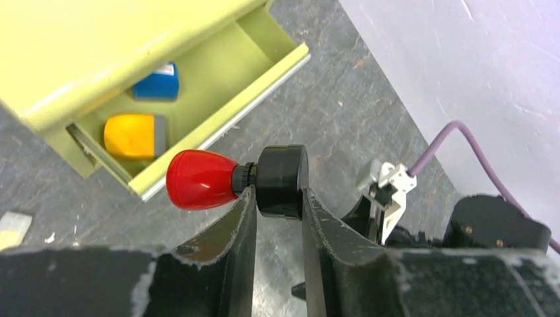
Report x, y, z in inches for the red knob, relative to the camera, with axes x right, y down, z forward.
=> (-1.8, 0.2, 6.1)
Determine the vector, in inches, from the camera's origin to the small white label, with components along x right, y down, z forward.
=> (-4.3, -3.2, 10.2)
